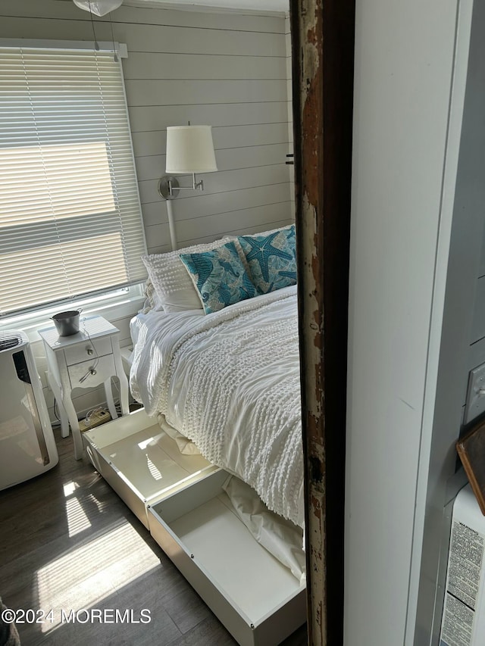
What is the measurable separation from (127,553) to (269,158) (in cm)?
281

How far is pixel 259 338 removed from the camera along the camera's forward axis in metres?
2.36

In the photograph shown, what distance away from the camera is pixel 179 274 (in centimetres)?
290

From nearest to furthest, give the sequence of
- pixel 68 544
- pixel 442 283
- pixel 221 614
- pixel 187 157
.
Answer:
pixel 442 283 → pixel 221 614 → pixel 68 544 → pixel 187 157

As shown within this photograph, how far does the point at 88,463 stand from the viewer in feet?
8.76

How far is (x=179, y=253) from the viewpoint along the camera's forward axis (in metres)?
3.03

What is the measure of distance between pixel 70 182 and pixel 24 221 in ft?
1.13

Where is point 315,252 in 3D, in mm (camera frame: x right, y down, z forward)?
(108, -104, 718)

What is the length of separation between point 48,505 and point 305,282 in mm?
2133

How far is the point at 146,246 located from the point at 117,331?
0.70 meters

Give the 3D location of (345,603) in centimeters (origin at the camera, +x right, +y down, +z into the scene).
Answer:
(20, 54, 94)

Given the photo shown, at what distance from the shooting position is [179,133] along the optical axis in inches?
107

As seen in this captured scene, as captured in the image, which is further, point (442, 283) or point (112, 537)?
point (112, 537)

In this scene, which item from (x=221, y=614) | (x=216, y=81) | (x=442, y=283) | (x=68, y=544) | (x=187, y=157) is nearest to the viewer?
(x=442, y=283)

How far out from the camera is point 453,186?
0.60m

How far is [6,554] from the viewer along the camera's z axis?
6.81ft

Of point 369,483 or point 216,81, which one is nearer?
point 369,483

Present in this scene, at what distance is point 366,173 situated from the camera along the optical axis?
0.68 m

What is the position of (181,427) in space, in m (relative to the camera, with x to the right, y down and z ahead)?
(-0.30, 0.52, 2.42)

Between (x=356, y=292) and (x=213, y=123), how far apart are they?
2.88 metres

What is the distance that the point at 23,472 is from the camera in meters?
2.49

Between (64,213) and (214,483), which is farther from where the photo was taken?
(64,213)

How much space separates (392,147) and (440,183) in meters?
0.08
